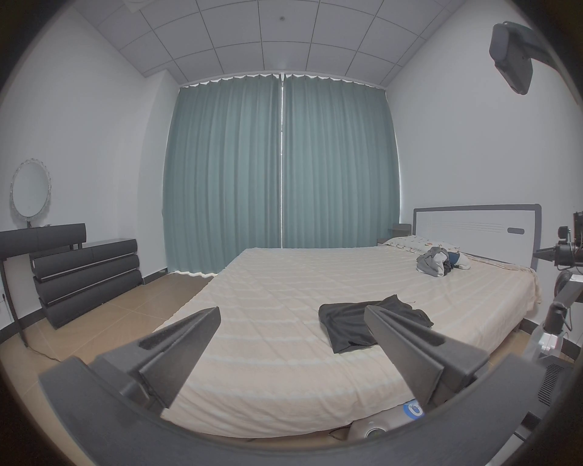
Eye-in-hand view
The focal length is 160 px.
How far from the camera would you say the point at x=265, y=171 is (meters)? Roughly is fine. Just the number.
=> 1.8
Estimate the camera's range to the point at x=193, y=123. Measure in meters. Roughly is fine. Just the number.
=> 1.7
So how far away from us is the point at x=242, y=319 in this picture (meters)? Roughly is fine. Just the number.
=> 0.4
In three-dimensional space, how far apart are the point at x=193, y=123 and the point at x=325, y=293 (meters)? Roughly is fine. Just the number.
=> 2.6
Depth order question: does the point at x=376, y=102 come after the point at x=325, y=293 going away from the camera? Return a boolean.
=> True
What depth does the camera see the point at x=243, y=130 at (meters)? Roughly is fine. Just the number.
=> 1.8
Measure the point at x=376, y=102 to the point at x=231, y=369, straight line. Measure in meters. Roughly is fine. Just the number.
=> 3.1
